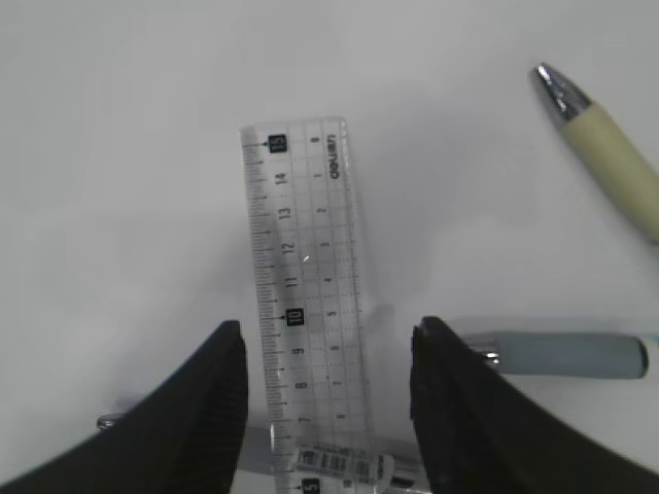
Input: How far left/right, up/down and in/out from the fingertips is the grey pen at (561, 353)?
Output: 65 millimetres right, 16 millimetres down and 12 millimetres forward
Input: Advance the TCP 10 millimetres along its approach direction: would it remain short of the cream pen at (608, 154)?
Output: Yep
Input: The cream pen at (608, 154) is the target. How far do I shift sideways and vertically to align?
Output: 73 millimetres right and 36 millimetres up
